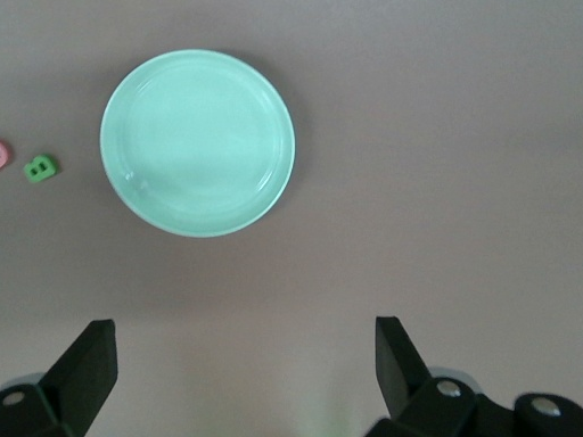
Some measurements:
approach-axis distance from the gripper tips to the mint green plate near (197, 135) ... 31.6 cm
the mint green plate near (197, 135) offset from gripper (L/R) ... left by 6.9 cm
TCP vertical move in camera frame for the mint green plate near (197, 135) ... up
